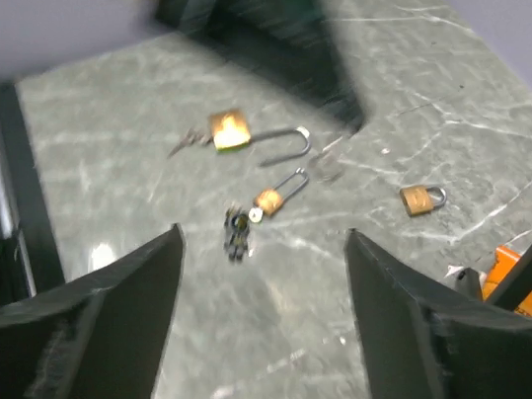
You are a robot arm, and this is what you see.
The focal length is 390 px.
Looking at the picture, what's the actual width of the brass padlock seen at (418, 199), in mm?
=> 35
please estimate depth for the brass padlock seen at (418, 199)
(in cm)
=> 49.3
